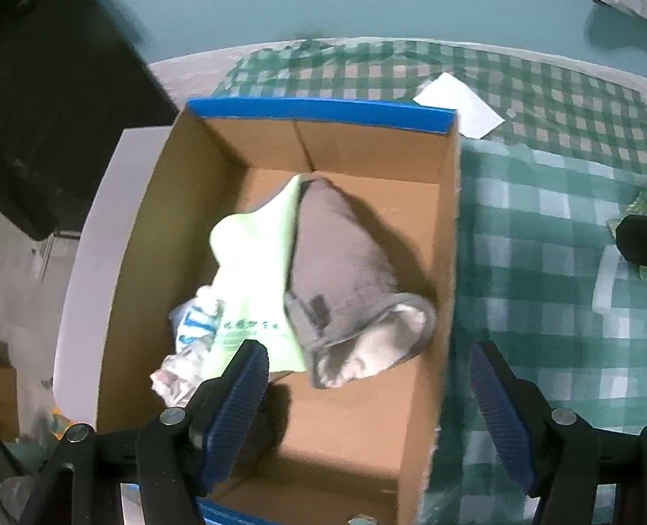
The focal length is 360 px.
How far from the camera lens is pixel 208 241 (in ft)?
1.139

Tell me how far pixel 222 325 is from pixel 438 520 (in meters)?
0.246

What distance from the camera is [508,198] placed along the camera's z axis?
307 millimetres

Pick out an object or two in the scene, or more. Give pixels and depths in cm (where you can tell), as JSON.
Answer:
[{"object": "grey knitted hat", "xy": [341, 266], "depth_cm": 22.5}, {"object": "crumpled white-and-blue packet", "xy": [189, 330], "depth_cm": 27.7}, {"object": "pale green bag", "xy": [247, 254], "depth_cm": 28.1}, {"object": "bulky black bag", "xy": [21, 62]}]

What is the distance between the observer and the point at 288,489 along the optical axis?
0.253 meters

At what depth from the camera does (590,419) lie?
235 mm

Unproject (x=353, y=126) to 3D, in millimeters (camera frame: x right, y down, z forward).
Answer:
(22, -106, 261)

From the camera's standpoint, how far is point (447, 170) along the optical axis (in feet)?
0.825

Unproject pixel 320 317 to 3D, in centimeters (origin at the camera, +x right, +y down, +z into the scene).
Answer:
(-0.2, 3.3, 21.2)

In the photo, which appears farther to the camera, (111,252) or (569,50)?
(569,50)

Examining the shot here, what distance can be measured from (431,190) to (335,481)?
0.921 ft

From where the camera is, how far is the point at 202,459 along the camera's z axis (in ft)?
0.231

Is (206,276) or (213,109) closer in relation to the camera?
(213,109)

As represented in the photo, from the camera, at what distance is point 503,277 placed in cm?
28.9

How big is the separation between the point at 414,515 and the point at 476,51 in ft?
2.988

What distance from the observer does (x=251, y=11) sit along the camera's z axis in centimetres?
70.0

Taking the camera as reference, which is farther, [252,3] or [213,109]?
[252,3]

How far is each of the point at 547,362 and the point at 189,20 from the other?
102.1 cm
